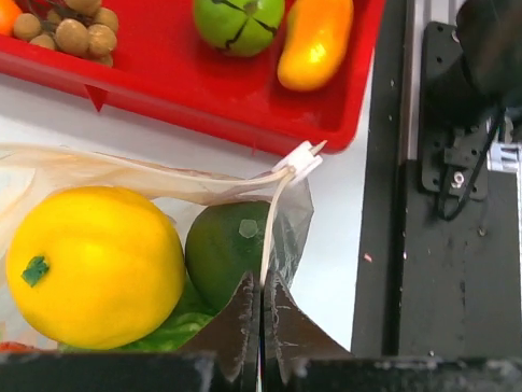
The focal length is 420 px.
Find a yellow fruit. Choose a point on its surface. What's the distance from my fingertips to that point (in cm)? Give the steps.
Where the fingertips would meet: pixel (259, 273), depth ≈ 14.9 cm
Yellow fruit: pixel (95, 266), depth ≈ 17.7 cm
Forward = object depth - fingertip depth = 17.7 - 14.9 = 2.8 cm
Right of the fingertips ≈ -6.9 cm
Down from the fingertips ≈ 0.0 cm
Total distance = √(forward² + right² + down²) = √(2.8² + (-6.9)² + 0.0²) = 7.4 cm
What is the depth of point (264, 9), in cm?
35.7
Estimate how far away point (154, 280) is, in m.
0.192
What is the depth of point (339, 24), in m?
0.388
